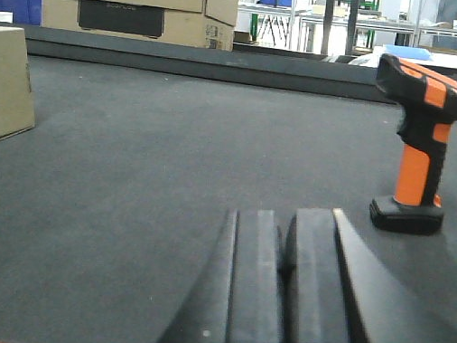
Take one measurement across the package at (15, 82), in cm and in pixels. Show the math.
Real size ≈ 15.5 cm
Edge pixels: (15, 27), (15, 133)
Size in the image = 133 - 27 = 106 px
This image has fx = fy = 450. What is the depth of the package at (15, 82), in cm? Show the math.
Distance = focal length * real size / size in the image = 450 * 15.5 / 106 = 65.8 cm
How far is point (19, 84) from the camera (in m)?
0.67
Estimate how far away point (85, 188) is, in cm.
51.9
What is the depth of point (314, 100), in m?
1.03
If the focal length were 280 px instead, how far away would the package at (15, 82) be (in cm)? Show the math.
Distance = focal length * real size / size in the image = 280 * 15.5 / 106 = 40.9 cm
